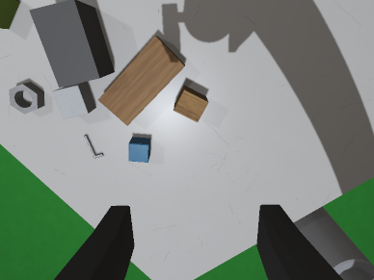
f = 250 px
How do the spot at (120, 148) and the block at (191, 103) compare, which is closer to the camera?
From the camera's viewpoint, the closer of the spot at (120, 148) and the block at (191, 103) is the block at (191, 103).
How far into the scene is the hex key at (91, 148), counting from the camera? Roughly is fine.
The scene depth at the hex key at (91, 148) is 40cm.
whether the spot at (316, 201) is farther from the viewer than the spot at (108, 70)
Reply YES or NO.
YES
Distance of the block at (191, 103) relative to the nut at (19, 98)? Roughly is fine.
As the crow flies, the nut at (19, 98) to the block at (191, 103) is 25cm.
From where this photo was taken, how far away is the nut at (19, 98)? Roughly is fine.
The z-distance from the camera to the nut at (19, 98) is 36cm.
Which one is closer to the lens, the spot at (44, 204) or the spot at (228, 154), in this image?
Of the spot at (44, 204) and the spot at (228, 154), the lower depth value goes to the spot at (228, 154).
camera distance: the spot at (137, 84) less than the spot at (74, 6)? Reply YES or NO.
NO
